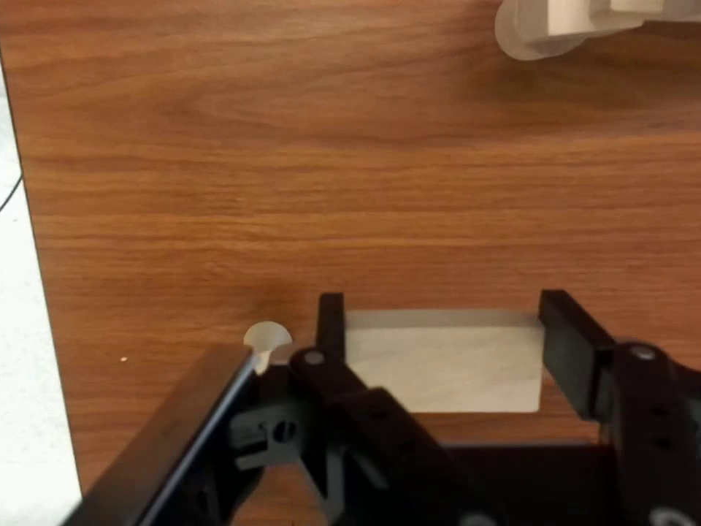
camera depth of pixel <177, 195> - 0.243 m
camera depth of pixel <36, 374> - 1.223 m
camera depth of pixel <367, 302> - 0.252 m
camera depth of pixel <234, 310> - 0.256 m
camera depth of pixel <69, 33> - 0.231 m
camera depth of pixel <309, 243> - 0.245 m
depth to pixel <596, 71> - 0.220 m
